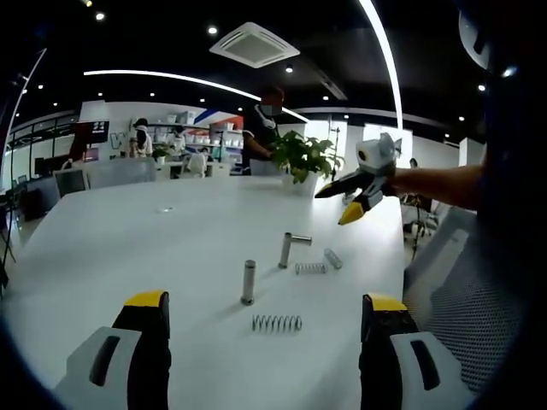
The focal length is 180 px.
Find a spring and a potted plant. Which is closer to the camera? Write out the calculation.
Spring: pixel (279, 324), depth ≈ 17.1 cm
Potted plant: pixel (306, 157), depth ≈ 82.8 cm
Compare the depths: 17.1 < 82.8
Closer to the camera: spring
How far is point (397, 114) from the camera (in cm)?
329.0
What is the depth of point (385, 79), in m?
2.38
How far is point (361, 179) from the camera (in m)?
0.35
